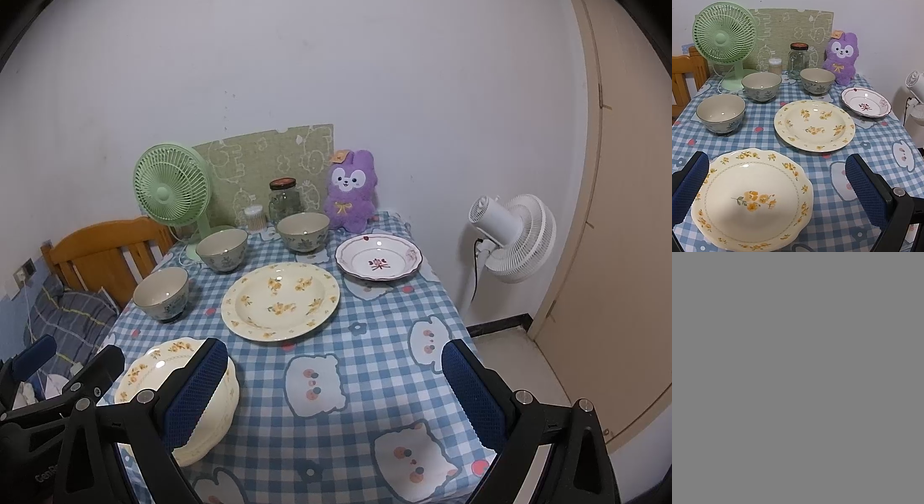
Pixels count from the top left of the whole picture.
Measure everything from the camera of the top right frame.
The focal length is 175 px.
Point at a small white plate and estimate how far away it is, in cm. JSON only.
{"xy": [865, 102], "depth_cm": 55.4}
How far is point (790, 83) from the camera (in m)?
0.669
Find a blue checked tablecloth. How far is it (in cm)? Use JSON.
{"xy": [765, 133], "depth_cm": 44.3}
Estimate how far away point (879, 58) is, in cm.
72.5
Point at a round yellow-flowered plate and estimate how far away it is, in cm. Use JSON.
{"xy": [814, 125], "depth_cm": 45.8}
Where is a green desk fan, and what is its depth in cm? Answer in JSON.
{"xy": [725, 42], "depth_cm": 49.2}
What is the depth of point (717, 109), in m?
0.453
